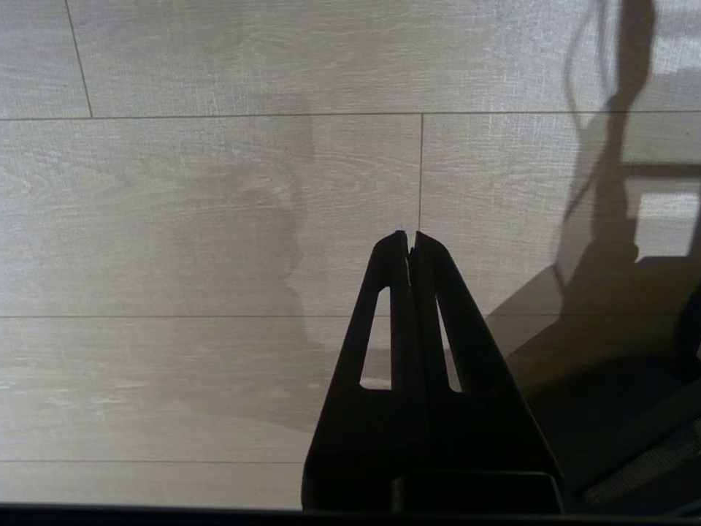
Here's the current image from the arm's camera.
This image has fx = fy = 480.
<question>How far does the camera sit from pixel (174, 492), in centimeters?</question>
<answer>About 58.7 centimeters</answer>
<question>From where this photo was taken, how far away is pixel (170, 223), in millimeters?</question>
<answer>About 455 millimeters</answer>
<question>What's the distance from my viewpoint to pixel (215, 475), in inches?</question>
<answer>About 22.5 inches</answer>
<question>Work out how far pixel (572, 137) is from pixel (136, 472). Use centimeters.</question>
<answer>About 60.2 centimeters</answer>
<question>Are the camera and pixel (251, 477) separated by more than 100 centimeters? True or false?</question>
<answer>False</answer>
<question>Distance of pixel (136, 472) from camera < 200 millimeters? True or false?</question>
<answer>False</answer>
